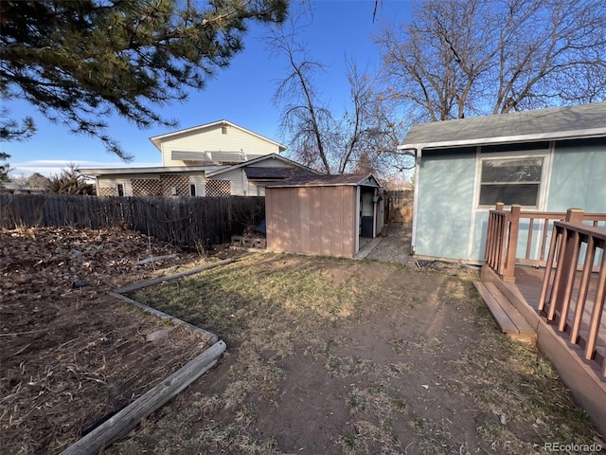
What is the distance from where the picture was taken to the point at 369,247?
311 inches

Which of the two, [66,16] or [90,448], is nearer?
[90,448]

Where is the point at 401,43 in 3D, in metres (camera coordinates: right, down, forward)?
(5.29, -9.85, 13.71)

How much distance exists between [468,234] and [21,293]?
821 centimetres

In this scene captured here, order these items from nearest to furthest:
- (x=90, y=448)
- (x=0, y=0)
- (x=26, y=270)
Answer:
(x=90, y=448), (x=0, y=0), (x=26, y=270)

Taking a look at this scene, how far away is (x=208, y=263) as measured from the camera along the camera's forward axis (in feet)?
20.3

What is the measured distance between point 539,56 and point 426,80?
4.79 meters

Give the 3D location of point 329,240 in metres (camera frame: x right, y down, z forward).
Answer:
(0.72, 0.34, 6.85)

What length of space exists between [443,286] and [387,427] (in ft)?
11.2

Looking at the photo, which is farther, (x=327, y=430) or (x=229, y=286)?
(x=229, y=286)

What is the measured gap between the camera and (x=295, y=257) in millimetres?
6875

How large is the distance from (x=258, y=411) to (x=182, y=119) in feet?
12.5

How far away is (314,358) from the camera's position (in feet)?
8.38

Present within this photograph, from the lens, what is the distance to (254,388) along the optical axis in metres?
2.17

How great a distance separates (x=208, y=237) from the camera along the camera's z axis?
8.05 meters

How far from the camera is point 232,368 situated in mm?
2416

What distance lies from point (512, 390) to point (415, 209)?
15.0 feet

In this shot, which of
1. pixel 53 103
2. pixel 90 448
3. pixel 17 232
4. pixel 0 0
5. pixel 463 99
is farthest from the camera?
pixel 463 99

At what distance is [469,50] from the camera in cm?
1296

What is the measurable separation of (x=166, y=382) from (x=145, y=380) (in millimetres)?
278

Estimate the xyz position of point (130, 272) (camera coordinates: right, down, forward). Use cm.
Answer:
(-356, 93, 528)

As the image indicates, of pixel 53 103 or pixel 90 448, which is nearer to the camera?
pixel 90 448

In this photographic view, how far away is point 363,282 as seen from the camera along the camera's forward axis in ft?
15.9
